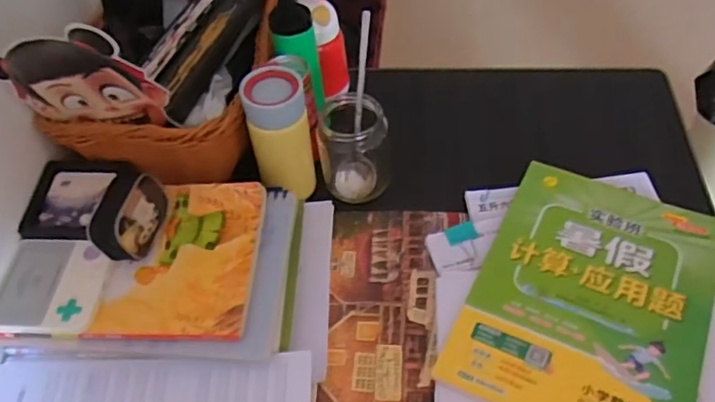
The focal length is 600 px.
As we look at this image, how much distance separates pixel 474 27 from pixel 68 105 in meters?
1.068

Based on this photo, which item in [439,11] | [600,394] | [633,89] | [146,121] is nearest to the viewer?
[600,394]

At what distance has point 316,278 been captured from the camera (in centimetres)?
61.8

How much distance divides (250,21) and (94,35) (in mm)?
238

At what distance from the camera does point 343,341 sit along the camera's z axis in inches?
23.16

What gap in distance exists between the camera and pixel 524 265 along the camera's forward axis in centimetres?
59.9

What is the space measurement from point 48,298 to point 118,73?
0.215m

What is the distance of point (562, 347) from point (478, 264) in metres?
0.118

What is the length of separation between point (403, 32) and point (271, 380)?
1.073 m

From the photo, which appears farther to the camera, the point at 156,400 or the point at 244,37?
the point at 244,37

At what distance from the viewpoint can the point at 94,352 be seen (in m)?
0.552

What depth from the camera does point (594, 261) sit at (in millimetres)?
600

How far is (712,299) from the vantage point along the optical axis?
0.559m

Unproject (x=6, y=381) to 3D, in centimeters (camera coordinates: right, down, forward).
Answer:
(-32.5, 16.7, 55.8)

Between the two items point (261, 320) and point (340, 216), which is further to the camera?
point (340, 216)

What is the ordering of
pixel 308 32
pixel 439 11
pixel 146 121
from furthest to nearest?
pixel 439 11, pixel 308 32, pixel 146 121

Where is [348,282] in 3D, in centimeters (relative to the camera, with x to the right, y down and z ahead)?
(-1.0, 8.5, 62.9)

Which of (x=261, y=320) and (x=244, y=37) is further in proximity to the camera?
(x=244, y=37)

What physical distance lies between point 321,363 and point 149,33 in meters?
0.425

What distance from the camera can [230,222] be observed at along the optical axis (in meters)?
0.597

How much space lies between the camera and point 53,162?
0.639m

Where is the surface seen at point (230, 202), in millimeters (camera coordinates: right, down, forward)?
(-129, 2, 610)

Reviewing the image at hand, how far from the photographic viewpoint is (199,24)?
2.197 ft
